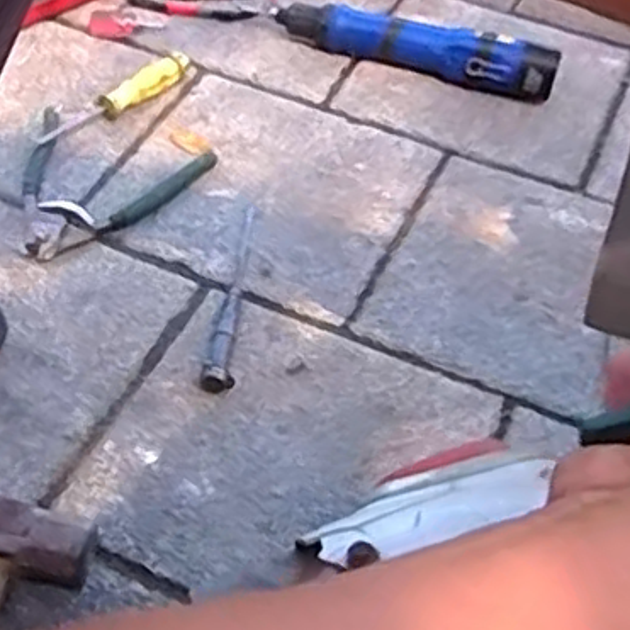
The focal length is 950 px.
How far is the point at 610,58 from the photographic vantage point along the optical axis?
3.305 feet

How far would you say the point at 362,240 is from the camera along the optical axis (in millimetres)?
803

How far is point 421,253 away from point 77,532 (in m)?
0.376

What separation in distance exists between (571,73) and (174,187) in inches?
17.01

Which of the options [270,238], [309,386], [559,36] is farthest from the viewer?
[559,36]

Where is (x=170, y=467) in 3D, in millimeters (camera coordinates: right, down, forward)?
(-98, 104, 639)

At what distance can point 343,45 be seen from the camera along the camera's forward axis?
953mm

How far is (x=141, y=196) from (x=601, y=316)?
41.7 centimetres

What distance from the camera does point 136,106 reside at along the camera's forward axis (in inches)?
34.52

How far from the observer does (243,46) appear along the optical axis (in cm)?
95.3

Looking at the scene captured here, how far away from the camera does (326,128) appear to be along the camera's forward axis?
89.6 cm

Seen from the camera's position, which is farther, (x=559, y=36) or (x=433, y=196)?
(x=559, y=36)

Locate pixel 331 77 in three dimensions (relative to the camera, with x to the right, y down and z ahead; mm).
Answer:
(15, -231, 949)

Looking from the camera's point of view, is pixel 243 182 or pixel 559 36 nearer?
pixel 243 182

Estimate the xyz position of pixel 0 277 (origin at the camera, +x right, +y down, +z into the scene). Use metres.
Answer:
(-0.246, -0.030, 0.729)

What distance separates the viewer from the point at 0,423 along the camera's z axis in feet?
2.114

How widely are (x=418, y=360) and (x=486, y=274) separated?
11.4cm

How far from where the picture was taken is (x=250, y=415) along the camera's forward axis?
0.676 meters

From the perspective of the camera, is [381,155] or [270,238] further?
[381,155]

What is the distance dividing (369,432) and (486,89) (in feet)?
1.350

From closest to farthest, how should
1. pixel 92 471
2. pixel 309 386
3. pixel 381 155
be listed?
pixel 92 471 < pixel 309 386 < pixel 381 155

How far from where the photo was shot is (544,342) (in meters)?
0.753

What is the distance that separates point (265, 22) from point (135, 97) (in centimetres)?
18.1
